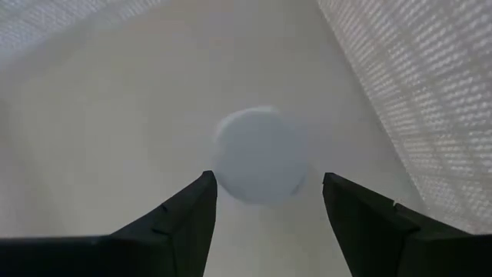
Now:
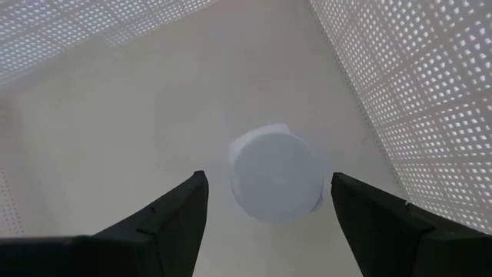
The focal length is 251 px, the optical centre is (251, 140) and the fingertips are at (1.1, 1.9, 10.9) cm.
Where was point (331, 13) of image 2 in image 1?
out of view
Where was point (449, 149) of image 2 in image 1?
[449, 120]
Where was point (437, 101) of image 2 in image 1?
[436, 71]
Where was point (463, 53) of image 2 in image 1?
[464, 17]
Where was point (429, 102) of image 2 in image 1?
[428, 73]
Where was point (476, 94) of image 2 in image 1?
[477, 60]
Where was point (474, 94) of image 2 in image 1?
[475, 60]
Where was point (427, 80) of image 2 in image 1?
[426, 49]
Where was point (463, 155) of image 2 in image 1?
[464, 125]
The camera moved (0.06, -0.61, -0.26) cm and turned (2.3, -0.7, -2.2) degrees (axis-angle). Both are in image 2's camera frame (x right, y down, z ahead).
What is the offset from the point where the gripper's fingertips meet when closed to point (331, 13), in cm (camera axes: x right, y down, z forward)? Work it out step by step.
Match in image 1: out of view, so can't triangulate
Estimated depth ≈ 17.5 cm
Right of the camera = (x − centre x) × depth / focal length = (331 − 251) × 17.5 / 251 = 5.6 cm
Down from the camera = (y − centre y) × depth / focal length = (13 − 140) × 17.5 / 251 = -8.9 cm
Offset = (right, down, depth) − fingertips = (5.6, -8.9, 17.5) − (1.1, 1.9, 10.9) = (4.5, -10.8, 6.6) cm
Between the fingers? no
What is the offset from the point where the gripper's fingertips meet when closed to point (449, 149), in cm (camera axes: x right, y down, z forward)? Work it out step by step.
Match in image 1: (449, 120)
Lens distortion: small, but the point shifts too little to triangulate reliably
Estimated depth ≈ 12.8 cm
Right of the camera ≈ 10.3 cm
Down from the camera ≈ 0.5 cm
Offset = (right, down, depth) − fingertips = (10.3, 0.5, 12.8) − (1.1, 1.9, 10.9) = (9.2, -1.4, 1.9) cm
Between the fingers? no
